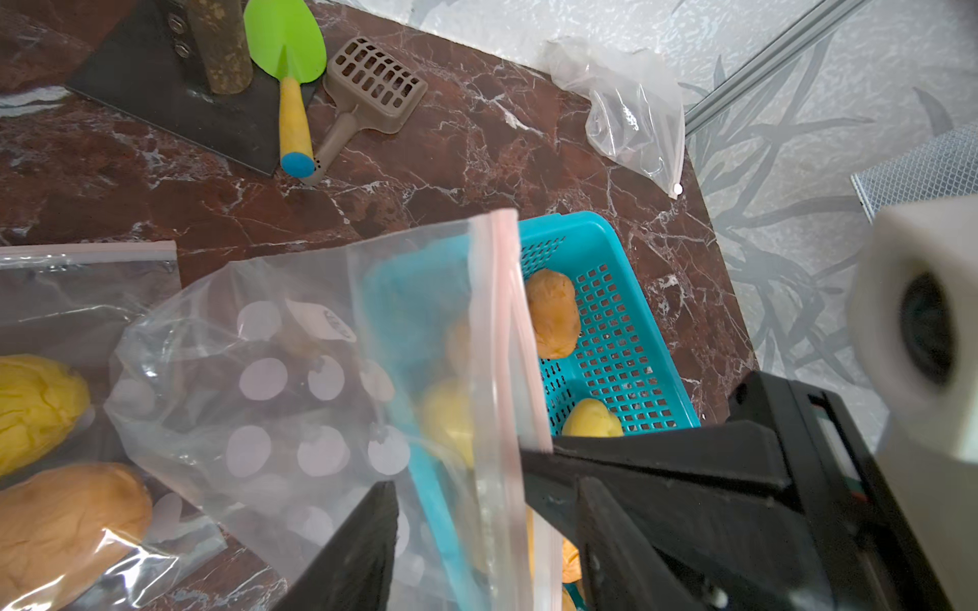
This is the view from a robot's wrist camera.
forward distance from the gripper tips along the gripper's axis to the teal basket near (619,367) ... 9.2 in.
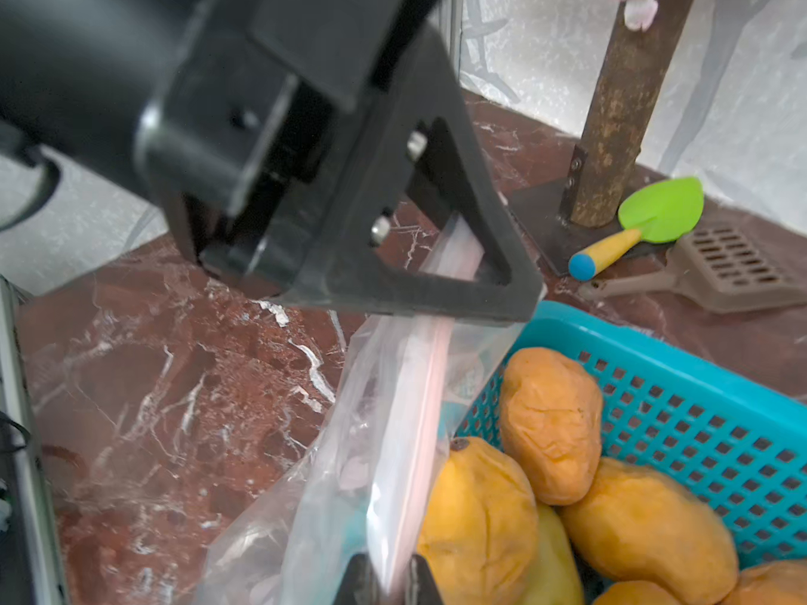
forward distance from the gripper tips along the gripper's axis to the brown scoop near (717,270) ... 11.7 in.
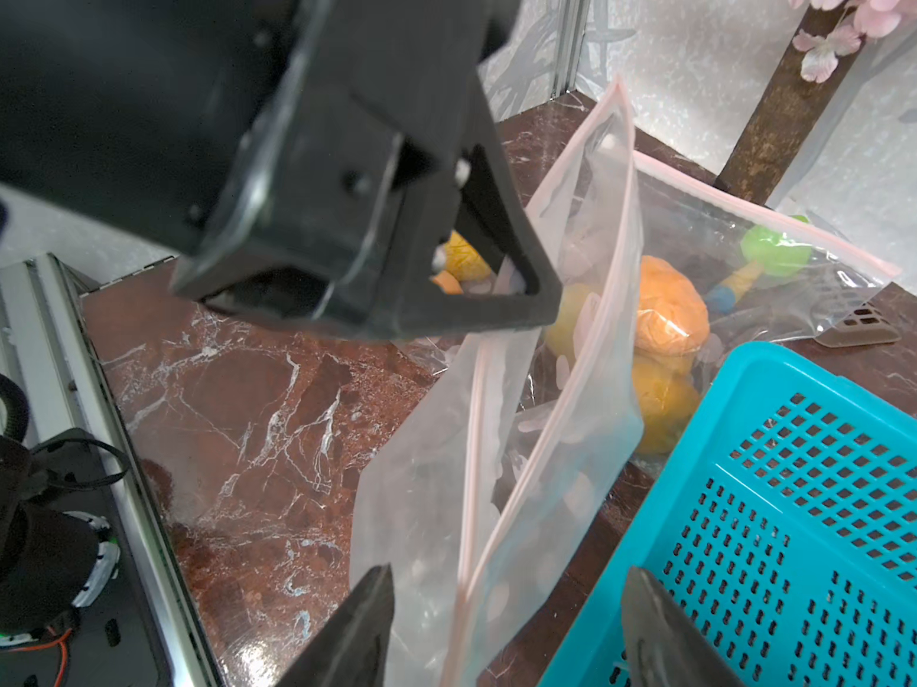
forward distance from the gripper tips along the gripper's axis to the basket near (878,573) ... 5.2 in.
